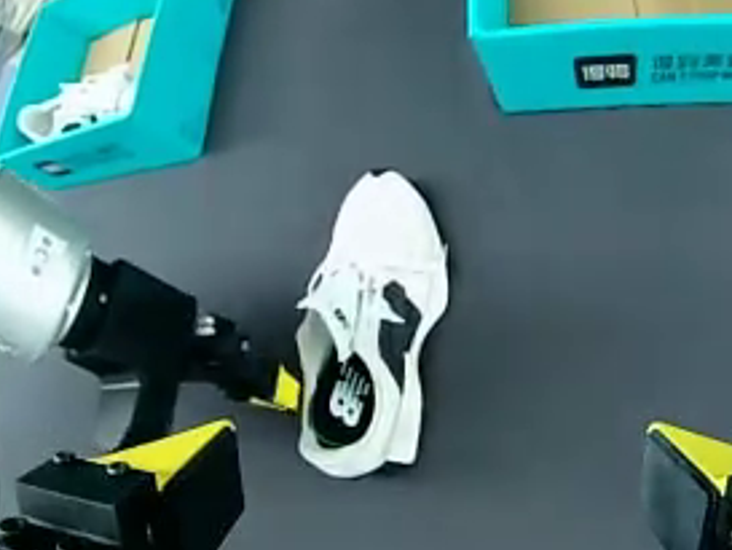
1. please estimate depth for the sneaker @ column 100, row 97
I'd say 66.4 centimetres.
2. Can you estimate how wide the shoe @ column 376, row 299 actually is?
The shoe @ column 376, row 299: about 12.2 centimetres.
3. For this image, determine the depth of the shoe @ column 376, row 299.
That's 48.6 centimetres.
